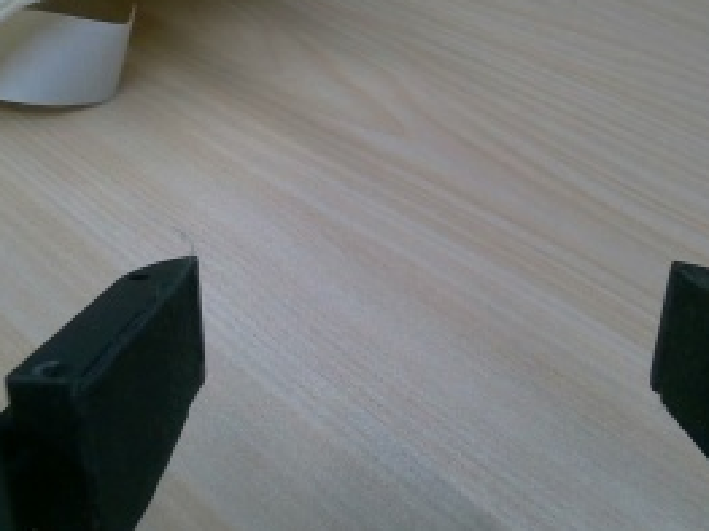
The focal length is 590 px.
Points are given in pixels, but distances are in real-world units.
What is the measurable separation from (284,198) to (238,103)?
4.9 centimetres

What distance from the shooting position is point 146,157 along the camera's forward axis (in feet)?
0.612

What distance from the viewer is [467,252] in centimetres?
17.5

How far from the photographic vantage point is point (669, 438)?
14.4cm

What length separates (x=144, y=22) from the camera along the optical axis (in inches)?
9.18

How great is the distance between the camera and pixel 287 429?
0.450ft

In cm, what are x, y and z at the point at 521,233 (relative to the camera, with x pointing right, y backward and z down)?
(5.2, -18.2, -1.0)

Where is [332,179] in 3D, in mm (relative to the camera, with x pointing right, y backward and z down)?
(-7, -188, -28)

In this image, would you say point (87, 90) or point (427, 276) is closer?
point (427, 276)

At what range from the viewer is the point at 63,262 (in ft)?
0.523

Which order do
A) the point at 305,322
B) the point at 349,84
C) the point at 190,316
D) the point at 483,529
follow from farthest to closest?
the point at 349,84 → the point at 305,322 → the point at 483,529 → the point at 190,316

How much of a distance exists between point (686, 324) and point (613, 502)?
6.4 centimetres

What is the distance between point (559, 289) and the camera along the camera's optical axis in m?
0.170

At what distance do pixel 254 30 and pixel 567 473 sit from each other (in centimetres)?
19.8

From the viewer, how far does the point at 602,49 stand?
0.839 ft

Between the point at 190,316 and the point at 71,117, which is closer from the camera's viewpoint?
the point at 190,316

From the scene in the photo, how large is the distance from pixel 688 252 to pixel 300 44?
16.2 cm

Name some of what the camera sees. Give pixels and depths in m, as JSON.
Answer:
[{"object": "cloth", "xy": [4, 4], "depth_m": 0.181}]
